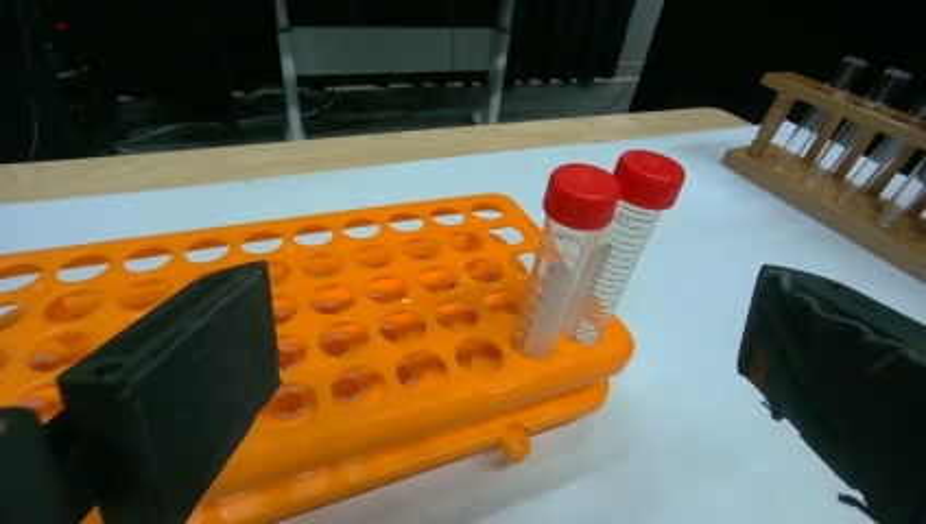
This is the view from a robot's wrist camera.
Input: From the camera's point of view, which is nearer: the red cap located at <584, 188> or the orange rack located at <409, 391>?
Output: red cap
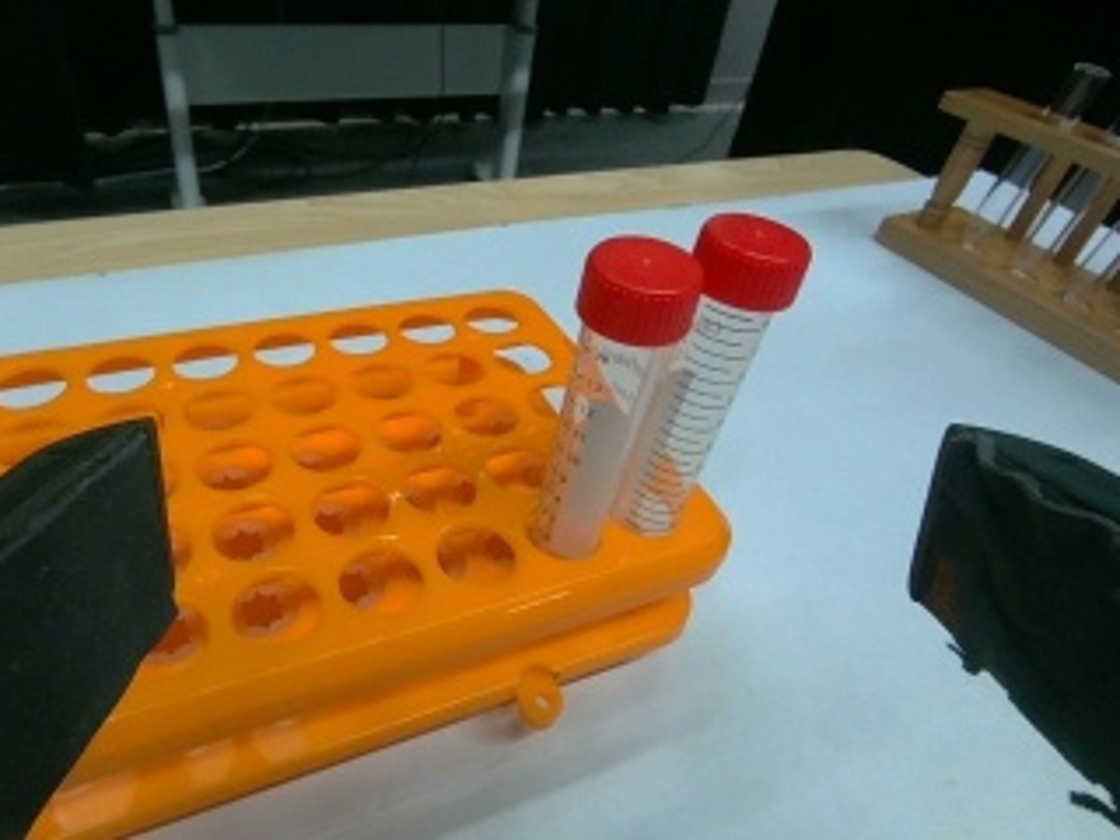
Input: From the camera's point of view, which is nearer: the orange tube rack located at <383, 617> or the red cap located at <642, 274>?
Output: red cap
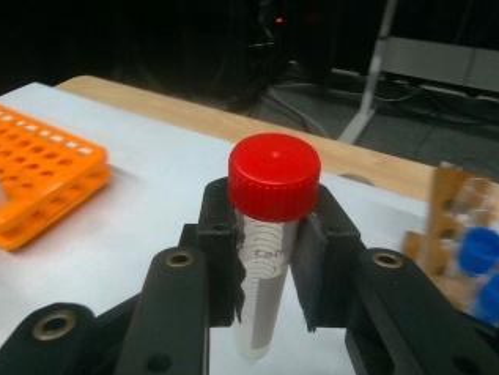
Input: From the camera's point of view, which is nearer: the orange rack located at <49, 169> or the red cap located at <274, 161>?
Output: red cap
